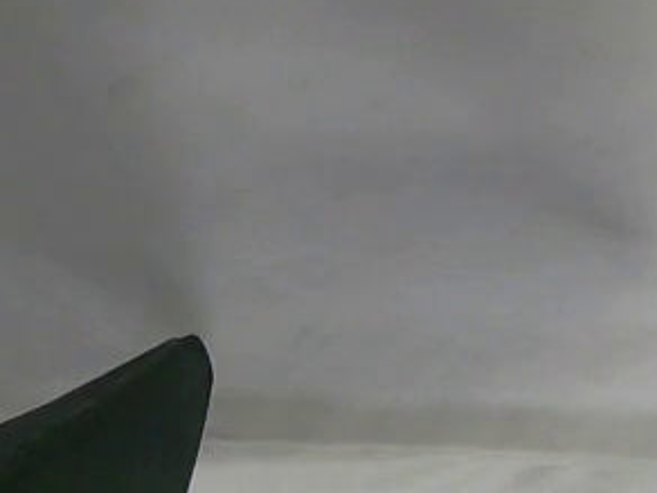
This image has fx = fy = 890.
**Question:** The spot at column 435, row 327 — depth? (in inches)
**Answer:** Approx. 6.7 inches

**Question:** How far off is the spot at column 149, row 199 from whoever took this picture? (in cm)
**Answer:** Approx. 15.1 centimeters

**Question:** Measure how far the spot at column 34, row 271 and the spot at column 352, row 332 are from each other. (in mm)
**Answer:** Approx. 56 millimeters

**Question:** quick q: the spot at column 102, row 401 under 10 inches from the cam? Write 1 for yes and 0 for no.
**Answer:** 1

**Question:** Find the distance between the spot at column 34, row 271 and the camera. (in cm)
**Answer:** Approx. 15.7 centimeters

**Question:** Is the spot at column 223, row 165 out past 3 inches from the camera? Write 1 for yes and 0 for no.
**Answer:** 1

